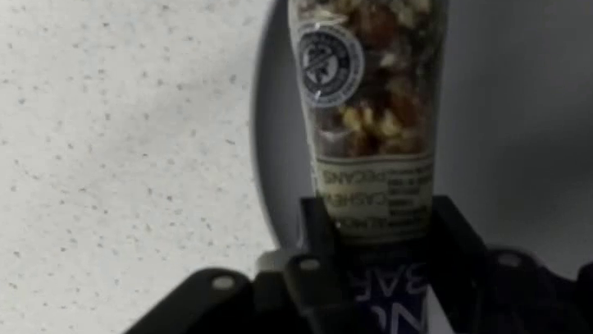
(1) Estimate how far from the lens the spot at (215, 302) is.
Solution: 4.4 inches
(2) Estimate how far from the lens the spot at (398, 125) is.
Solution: 5.7 inches
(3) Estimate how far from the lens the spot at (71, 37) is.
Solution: 9.0 inches
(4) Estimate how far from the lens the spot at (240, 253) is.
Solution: 10.1 inches
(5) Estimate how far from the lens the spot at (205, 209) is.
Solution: 9.8 inches
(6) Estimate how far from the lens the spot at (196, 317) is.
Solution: 4.3 inches
